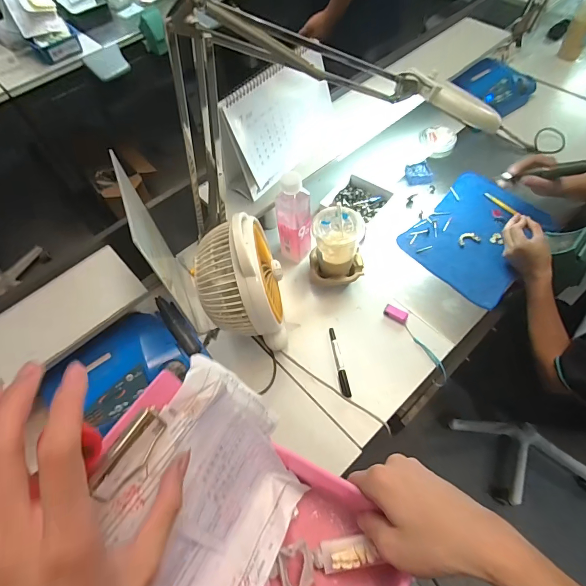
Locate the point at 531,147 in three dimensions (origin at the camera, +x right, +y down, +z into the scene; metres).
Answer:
(0.643, -0.392, 0.981)

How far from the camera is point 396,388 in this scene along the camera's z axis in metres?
0.689

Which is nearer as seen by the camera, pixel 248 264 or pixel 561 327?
pixel 248 264

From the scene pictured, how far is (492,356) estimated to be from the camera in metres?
0.993

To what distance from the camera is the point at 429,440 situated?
1356 millimetres

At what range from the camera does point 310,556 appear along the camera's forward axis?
0.351 meters

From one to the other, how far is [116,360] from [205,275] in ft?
0.735

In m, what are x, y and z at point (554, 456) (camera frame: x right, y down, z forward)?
(0.936, 0.586, 1.306)

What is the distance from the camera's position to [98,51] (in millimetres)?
1478

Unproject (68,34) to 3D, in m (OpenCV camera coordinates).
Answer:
(-0.888, -1.023, 1.445)

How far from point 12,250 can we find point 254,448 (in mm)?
2056

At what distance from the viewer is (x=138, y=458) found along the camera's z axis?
27.2 centimetres

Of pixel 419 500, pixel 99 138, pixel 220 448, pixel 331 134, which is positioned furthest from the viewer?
pixel 99 138

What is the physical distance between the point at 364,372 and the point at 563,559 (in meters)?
1.139

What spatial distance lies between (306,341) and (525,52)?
137.0 cm

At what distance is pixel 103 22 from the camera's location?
5.157 ft

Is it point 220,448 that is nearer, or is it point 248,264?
point 220,448

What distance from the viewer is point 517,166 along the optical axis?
0.794m

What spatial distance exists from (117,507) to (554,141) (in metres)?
1.261

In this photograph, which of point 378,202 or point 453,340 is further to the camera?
point 378,202

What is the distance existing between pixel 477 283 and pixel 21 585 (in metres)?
0.802

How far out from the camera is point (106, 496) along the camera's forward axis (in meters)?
0.256

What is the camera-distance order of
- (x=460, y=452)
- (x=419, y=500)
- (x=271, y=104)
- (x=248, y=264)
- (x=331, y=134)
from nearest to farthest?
(x=419, y=500), (x=248, y=264), (x=271, y=104), (x=331, y=134), (x=460, y=452)
